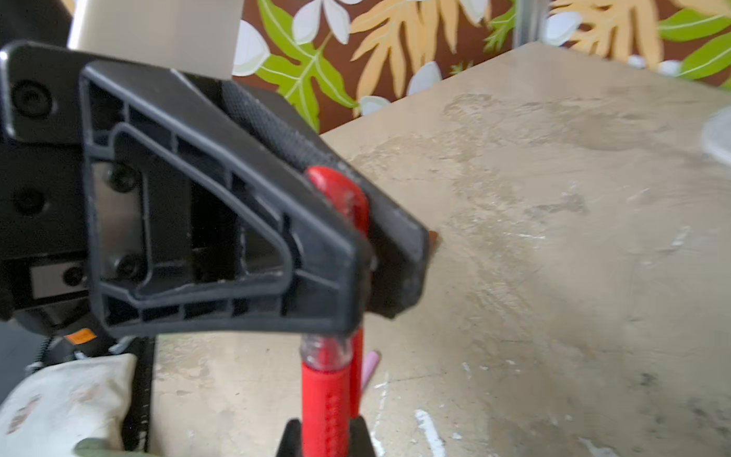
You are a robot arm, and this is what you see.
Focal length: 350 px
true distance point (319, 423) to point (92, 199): 72 mm.
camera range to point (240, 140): 67 mm.
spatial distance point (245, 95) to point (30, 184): 57 mm.
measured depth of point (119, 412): 264 mm.
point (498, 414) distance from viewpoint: 258 mm.
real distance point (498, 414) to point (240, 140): 262 mm.
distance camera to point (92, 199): 77 mm.
